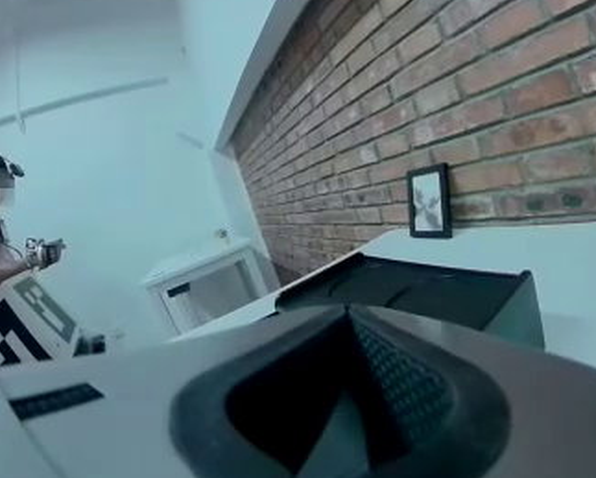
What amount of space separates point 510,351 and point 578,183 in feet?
1.36

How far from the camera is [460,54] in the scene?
353 mm

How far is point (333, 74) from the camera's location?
69.4 centimetres

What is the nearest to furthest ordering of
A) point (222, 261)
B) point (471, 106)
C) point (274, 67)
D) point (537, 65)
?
point (537, 65), point (471, 106), point (274, 67), point (222, 261)

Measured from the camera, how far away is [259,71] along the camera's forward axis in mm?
973

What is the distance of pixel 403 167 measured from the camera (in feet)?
1.98

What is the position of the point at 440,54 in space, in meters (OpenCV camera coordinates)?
(0.253, -0.331, 0.388)

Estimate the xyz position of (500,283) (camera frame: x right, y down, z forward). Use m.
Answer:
(0.151, 0.041, 0.181)

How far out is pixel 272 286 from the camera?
2.33 meters

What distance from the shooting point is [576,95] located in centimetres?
22.6

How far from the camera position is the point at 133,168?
2011 millimetres

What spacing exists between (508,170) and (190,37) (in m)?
2.16

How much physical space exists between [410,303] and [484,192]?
350mm

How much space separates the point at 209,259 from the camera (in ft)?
4.55

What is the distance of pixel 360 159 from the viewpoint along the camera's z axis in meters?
0.74

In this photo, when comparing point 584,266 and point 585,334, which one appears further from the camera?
point 584,266

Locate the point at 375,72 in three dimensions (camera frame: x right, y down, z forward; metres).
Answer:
(0.172, -0.383, 0.551)

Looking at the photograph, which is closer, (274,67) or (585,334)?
(585,334)

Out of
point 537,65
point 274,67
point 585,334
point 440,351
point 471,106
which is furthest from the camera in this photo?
point 274,67

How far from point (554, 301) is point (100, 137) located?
8.513ft

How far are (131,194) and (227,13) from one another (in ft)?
5.21

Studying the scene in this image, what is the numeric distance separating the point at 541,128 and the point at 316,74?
669 millimetres

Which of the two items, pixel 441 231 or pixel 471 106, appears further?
pixel 441 231
